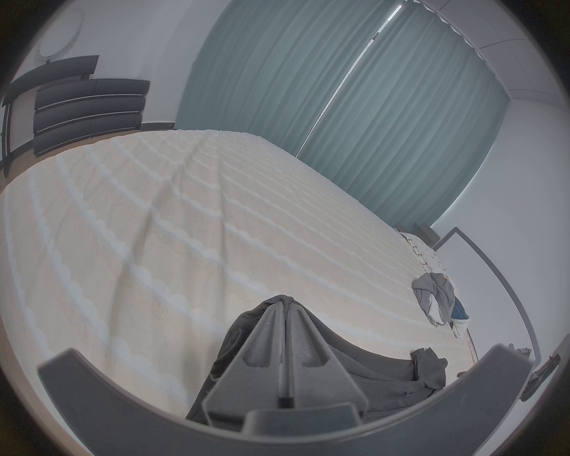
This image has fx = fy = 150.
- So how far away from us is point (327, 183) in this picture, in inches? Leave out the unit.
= 39.7
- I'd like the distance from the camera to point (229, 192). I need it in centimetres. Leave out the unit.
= 33.0
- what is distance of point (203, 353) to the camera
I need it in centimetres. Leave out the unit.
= 11.4
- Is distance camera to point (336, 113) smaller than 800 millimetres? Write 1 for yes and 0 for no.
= 0
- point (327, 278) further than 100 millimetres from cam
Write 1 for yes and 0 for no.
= 1
